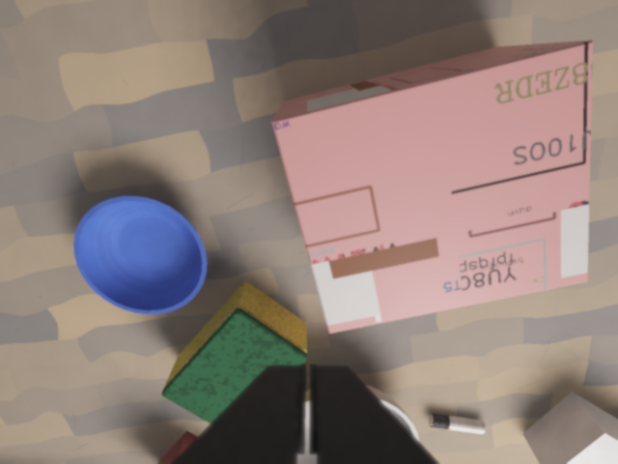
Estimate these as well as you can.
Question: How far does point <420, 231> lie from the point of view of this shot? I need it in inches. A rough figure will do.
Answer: Depth: 7 in.

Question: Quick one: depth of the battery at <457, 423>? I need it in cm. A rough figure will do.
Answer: The camera is 33 cm from the battery at <457, 423>.

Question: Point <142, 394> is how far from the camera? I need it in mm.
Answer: 329 mm.

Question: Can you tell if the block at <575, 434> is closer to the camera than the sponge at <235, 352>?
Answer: No.

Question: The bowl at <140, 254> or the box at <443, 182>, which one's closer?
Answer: The box, by the look of it.

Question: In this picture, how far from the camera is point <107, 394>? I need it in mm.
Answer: Roughly 328 mm from the viewpoint.

